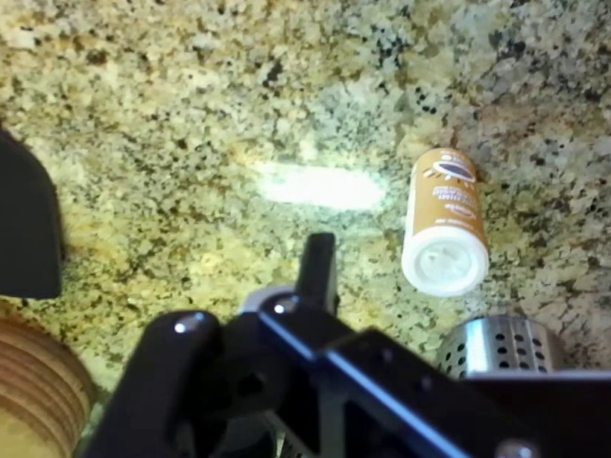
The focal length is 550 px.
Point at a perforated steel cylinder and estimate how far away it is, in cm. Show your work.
Pixel: (507, 340)
Opposite edges: (440, 349), (555, 341)
Size in pixels = sqrt((555 - 440)^2 + (349 - 341)^2) = 115 px
Actual size ≈ 10.1 cm
Distance = focal length * actual size / size in pixels = 550 * 10.1 / 115 = 48.3 cm
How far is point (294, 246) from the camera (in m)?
0.466
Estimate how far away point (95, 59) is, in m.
0.390
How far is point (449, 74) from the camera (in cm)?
37.5
